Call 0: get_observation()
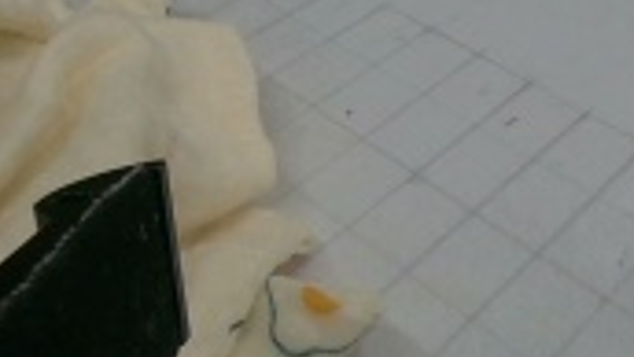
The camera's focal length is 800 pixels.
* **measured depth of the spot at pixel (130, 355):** 8 centimeters
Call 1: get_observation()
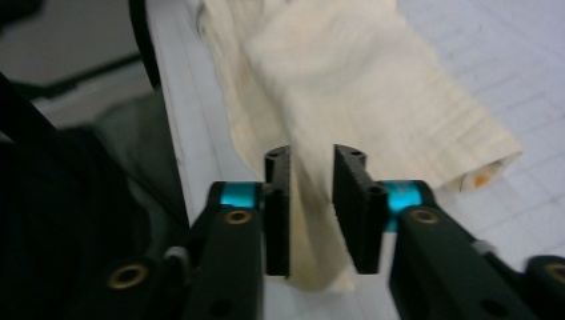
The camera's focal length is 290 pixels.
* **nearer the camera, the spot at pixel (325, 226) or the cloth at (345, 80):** The spot at pixel (325, 226)
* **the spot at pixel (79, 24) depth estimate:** 157 centimeters
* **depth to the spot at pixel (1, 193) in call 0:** 16 centimeters
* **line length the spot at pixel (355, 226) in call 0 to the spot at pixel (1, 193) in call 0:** 7 centimeters
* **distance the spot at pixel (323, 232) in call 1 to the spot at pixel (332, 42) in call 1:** 16 centimeters
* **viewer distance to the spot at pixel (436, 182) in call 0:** 20 centimeters
